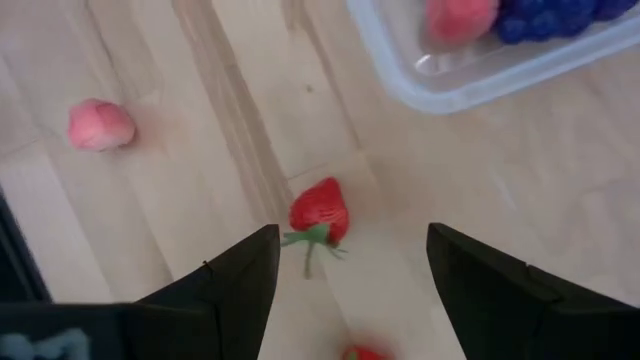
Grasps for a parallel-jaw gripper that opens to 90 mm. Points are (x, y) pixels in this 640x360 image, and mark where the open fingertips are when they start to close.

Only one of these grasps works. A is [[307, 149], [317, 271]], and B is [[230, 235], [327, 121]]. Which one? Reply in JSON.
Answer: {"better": "A", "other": "misses"}

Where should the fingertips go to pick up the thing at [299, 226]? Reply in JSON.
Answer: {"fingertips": [[284, 185], [361, 241]]}

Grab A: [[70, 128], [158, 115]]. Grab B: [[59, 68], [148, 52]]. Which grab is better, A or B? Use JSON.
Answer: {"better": "A", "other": "misses"}

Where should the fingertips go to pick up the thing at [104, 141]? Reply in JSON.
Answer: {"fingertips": [[113, 87], [115, 163]]}

